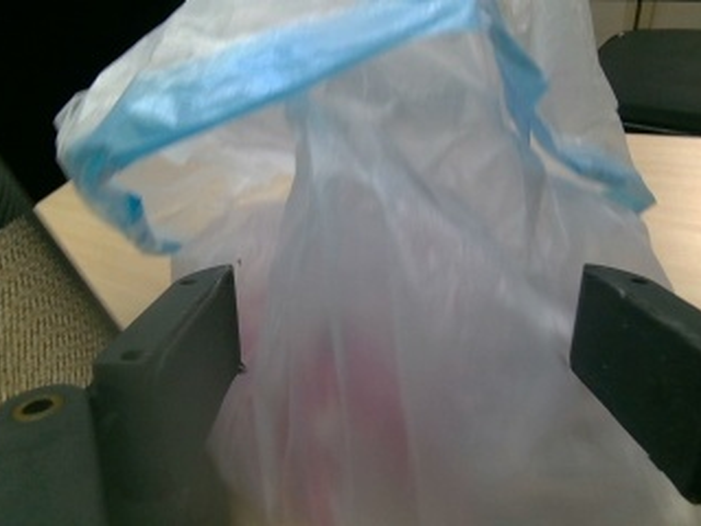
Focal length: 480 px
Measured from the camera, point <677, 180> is 33.8 centimeters away.
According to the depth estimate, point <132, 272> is 41.6 centimeters from the camera.
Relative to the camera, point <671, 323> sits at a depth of 7.3 centimeters.
